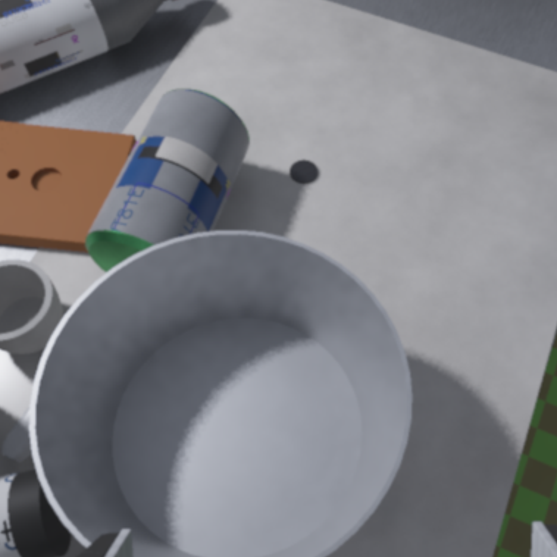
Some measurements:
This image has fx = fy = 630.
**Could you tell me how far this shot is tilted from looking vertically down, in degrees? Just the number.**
30

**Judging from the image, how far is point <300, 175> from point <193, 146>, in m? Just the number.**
0.09

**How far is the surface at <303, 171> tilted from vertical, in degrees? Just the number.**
90

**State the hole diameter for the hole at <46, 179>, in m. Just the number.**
0.02

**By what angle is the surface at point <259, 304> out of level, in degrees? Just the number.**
76

